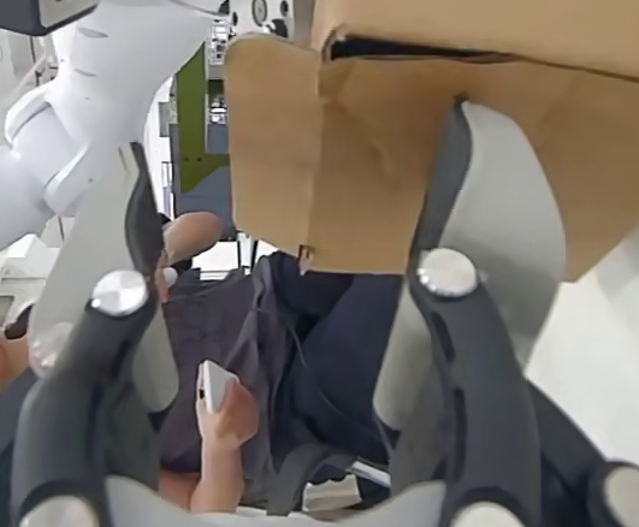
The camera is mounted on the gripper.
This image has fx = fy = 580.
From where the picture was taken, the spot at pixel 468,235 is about 9.2 centimeters away.
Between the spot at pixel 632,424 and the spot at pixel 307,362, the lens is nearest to the spot at pixel 632,424.
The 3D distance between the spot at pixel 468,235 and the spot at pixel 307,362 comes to 75.9 centimeters.
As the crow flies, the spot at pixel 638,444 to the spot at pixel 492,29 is 13.2 centimeters.
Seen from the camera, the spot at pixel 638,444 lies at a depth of 17.1 centimeters.
